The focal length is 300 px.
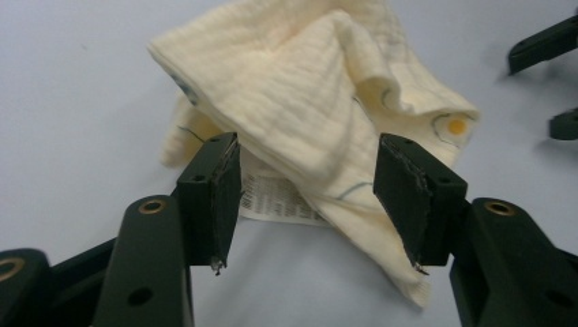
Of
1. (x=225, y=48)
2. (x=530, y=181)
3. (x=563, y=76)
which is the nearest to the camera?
(x=225, y=48)

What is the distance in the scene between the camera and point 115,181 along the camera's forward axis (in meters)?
0.158

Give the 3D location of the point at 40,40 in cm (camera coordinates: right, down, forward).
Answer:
(-17.5, -8.7, 20.7)

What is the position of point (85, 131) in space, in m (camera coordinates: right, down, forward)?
(-0.120, -0.019, 0.173)

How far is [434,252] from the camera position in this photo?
7.9 cm

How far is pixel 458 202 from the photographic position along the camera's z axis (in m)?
0.075

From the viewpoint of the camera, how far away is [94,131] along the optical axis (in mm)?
173

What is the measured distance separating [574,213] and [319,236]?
0.499 ft

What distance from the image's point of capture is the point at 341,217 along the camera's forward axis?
0.137 meters

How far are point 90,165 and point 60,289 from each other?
12.0 centimetres

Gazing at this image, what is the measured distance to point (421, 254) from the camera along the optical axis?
79 mm

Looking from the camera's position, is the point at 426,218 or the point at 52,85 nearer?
the point at 426,218

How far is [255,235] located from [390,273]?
0.067 meters

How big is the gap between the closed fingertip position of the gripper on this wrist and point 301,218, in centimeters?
5.2

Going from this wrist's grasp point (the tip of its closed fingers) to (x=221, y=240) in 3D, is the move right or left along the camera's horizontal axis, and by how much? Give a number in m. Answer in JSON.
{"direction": "left", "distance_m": 0.029}

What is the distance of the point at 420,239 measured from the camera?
79 millimetres

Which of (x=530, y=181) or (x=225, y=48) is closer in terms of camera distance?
(x=225, y=48)

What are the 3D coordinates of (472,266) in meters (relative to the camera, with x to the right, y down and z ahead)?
(0.043, 0.024, 0.069)

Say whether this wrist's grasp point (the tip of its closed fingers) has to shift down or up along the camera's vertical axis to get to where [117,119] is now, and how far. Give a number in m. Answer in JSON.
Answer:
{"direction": "up", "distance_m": 0.029}

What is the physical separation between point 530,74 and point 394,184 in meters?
0.222

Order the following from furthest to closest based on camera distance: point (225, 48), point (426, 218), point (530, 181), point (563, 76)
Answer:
point (563, 76)
point (530, 181)
point (225, 48)
point (426, 218)

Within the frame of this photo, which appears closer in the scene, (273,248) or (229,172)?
(229,172)

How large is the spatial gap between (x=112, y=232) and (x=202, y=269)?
4.9 cm

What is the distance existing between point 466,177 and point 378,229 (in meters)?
0.083

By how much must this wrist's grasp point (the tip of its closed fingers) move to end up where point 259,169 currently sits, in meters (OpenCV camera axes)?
(-0.026, 0.001, 0.050)

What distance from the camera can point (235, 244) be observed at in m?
0.147

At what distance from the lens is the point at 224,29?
0.428ft
